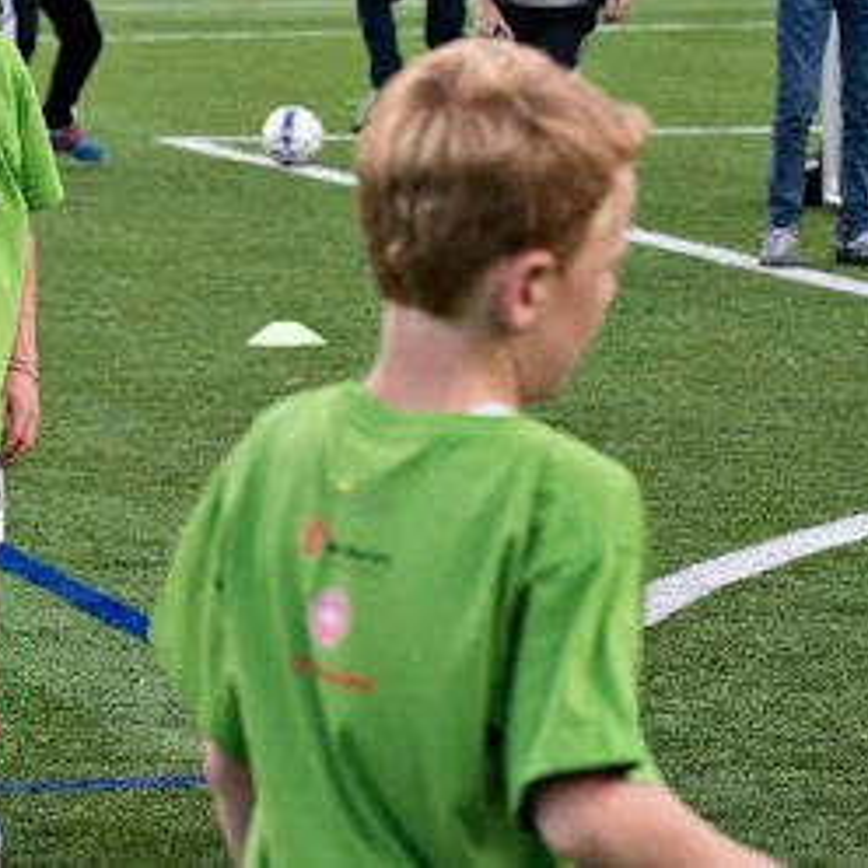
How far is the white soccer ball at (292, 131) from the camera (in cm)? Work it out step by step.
Opposite edges: (260, 135), (325, 135)
Physical size ≈ 26.3 cm
Size in pixels = 325 − 260 = 65 px
Focal length ≈ 3990 px
Depth = focal length × physical size / size in pixels = 3990 × 26.3 / 65 = 1614.4 cm
